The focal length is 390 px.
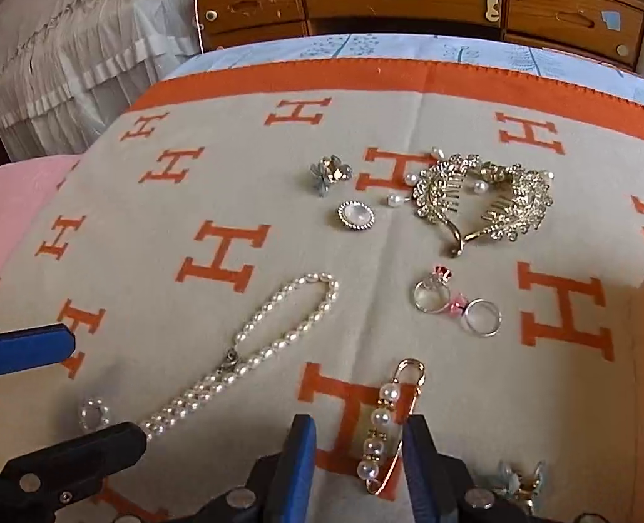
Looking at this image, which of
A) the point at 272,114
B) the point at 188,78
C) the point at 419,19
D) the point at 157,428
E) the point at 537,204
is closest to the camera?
the point at 157,428

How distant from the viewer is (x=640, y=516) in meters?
0.076

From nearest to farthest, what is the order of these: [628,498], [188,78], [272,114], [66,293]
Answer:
1. [628,498]
2. [66,293]
3. [272,114]
4. [188,78]

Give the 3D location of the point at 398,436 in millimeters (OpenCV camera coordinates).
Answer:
(27, 63, 125)

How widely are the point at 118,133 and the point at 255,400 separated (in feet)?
1.143

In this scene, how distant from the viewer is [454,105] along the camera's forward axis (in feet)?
0.864

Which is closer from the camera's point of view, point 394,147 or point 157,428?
point 157,428

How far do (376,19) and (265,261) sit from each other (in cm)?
91.4

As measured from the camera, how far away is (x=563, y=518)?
0.299ft

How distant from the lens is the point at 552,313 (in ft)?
0.473

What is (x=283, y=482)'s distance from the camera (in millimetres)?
80

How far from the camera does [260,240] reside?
0.202m

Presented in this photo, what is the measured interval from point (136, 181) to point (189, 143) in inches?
2.04

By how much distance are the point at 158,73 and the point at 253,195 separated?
1.100 m

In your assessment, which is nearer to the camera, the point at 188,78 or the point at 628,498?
the point at 628,498

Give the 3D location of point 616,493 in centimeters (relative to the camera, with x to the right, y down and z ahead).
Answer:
(10.9, 8.2, 9.0)

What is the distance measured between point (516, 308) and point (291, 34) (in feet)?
3.399

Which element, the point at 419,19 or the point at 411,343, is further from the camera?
the point at 419,19

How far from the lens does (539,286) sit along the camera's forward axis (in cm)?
15.4

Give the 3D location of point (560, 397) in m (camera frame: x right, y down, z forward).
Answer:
(0.093, 0.050, 0.121)

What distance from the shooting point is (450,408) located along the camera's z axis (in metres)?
0.128

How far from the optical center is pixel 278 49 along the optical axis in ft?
1.382

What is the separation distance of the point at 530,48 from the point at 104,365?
498 mm
